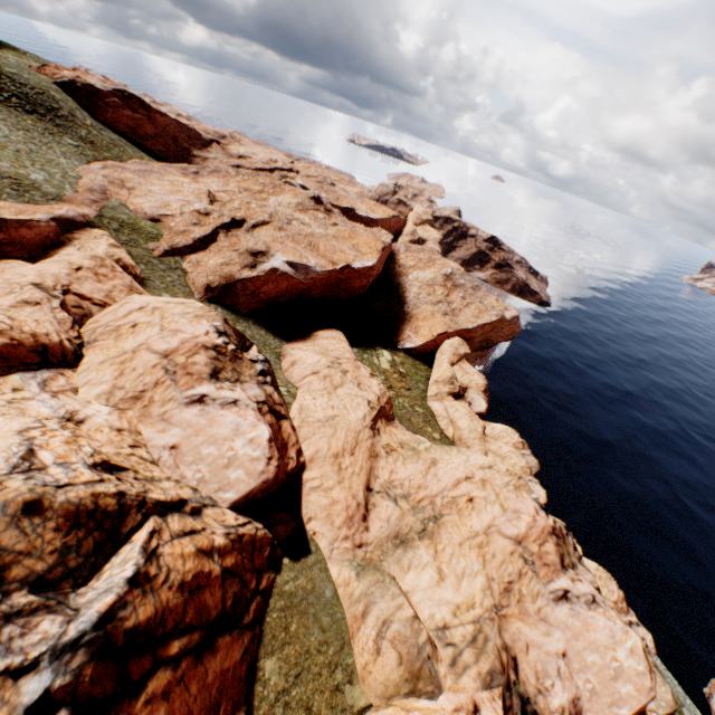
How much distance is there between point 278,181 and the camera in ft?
213

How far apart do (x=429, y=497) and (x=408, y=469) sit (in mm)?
2804

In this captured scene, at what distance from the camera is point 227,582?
49.7 ft

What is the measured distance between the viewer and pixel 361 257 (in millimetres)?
48844

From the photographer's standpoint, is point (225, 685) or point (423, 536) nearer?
point (225, 685)

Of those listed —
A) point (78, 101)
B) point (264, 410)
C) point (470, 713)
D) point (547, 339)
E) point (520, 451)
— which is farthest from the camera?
point (547, 339)

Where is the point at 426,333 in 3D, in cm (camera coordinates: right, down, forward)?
(989, -346, 5144)

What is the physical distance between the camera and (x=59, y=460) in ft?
42.5

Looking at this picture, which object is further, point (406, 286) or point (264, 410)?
point (406, 286)

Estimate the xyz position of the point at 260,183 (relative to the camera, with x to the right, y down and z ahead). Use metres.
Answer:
(-16.82, -30.23, 62.22)

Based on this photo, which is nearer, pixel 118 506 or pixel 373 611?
pixel 118 506

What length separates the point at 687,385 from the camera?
73562 millimetres

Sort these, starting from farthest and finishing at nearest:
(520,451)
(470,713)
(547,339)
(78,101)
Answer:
(547,339) > (78,101) > (520,451) > (470,713)

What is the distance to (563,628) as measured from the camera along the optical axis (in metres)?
21.3

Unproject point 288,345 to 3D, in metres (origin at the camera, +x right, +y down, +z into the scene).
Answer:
(-7.08, -1.21, 36.84)

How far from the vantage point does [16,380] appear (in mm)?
18469

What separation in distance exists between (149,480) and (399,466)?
57.5 feet

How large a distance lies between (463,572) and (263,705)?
507 inches

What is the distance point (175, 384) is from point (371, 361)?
84.3 feet

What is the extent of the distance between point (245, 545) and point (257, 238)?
35.9 metres

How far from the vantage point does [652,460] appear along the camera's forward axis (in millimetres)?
49844

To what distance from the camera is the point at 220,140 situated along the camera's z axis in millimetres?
77562

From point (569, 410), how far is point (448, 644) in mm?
44812
